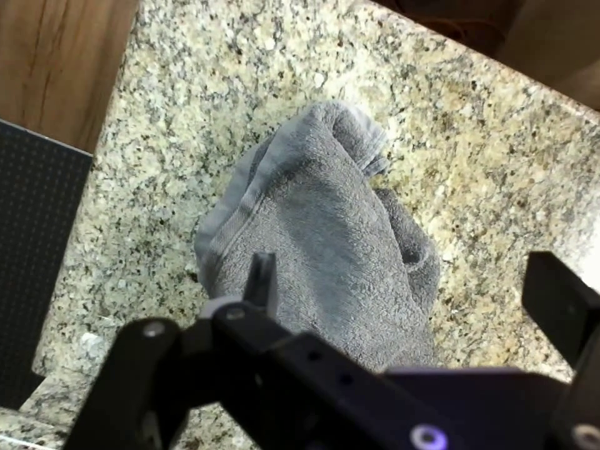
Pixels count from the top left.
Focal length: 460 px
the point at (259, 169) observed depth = 0.422m.
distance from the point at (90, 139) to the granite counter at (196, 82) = 0.914m.
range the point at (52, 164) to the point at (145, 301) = 0.933m.
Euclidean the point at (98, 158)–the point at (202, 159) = 0.101m.
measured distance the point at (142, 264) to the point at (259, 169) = 0.170m.
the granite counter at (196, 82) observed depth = 0.434m.
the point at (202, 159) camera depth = 0.455m.
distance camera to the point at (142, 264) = 0.486m.
